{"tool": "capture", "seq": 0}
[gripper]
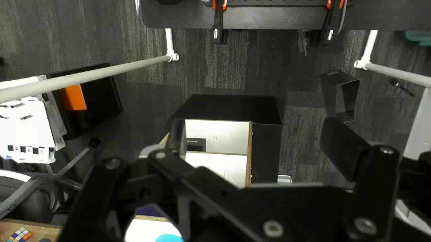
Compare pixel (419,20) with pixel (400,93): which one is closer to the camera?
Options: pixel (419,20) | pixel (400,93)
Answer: pixel (419,20)
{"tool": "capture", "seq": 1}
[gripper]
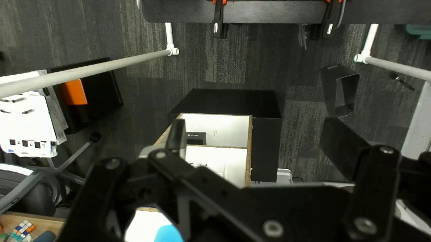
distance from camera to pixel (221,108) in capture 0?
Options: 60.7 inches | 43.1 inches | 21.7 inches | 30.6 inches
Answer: 43.1 inches
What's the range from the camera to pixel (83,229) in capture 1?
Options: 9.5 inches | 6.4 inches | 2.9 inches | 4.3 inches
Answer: 2.9 inches
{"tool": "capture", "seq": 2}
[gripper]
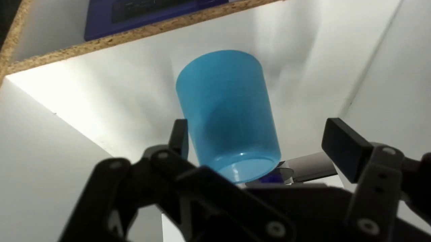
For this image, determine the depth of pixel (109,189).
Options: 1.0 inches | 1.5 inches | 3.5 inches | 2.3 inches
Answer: 3.5 inches
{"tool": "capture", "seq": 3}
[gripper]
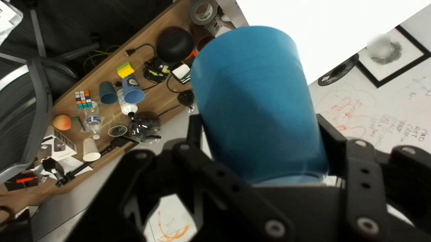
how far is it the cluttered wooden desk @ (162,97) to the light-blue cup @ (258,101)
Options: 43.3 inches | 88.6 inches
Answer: 43.3 inches
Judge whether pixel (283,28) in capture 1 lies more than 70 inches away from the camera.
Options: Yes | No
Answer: No
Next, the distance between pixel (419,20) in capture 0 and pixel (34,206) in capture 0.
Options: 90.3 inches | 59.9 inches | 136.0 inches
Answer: 59.9 inches
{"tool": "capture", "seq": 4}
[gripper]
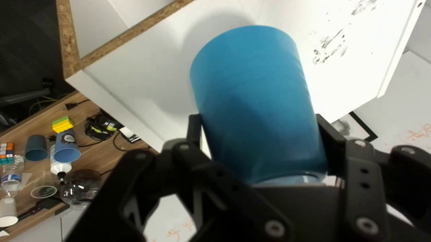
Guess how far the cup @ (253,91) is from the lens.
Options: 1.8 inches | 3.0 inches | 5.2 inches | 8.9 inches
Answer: 5.2 inches
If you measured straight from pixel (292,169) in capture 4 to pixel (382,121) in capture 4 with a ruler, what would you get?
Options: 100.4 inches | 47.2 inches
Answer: 47.2 inches
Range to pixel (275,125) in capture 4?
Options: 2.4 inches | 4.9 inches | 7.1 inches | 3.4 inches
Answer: 4.9 inches
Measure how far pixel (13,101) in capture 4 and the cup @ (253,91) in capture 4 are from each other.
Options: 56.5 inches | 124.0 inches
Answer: 56.5 inches
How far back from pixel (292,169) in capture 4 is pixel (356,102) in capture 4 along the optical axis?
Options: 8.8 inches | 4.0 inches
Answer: 8.8 inches
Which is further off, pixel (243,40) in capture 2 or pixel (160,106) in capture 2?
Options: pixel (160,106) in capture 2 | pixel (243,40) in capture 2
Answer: pixel (160,106) in capture 2
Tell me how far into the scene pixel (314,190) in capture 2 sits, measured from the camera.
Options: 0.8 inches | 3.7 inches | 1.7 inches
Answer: 3.7 inches
